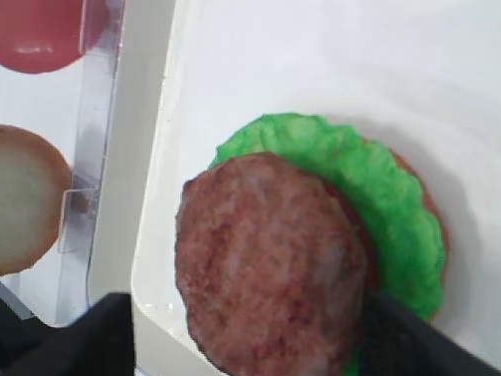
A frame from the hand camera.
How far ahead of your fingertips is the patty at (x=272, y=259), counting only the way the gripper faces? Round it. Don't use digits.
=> four centimetres
